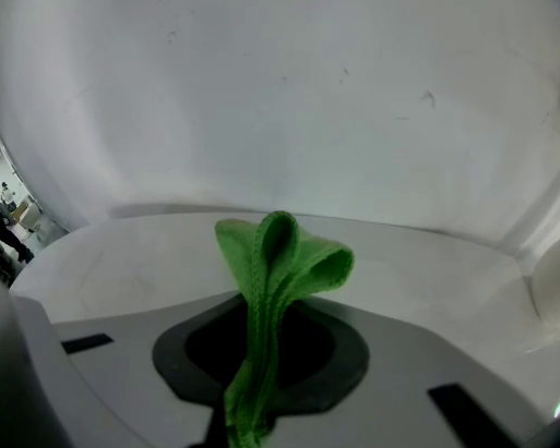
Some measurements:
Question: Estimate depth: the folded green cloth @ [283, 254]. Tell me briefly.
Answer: Measured from the camera, the folded green cloth @ [283, 254] is 96 millimetres away.

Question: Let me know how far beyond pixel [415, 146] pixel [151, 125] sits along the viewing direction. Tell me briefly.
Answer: Pixel [151, 125] is more remote from the camera than pixel [415, 146] by 20 millimetres.

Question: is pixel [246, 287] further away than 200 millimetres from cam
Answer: no

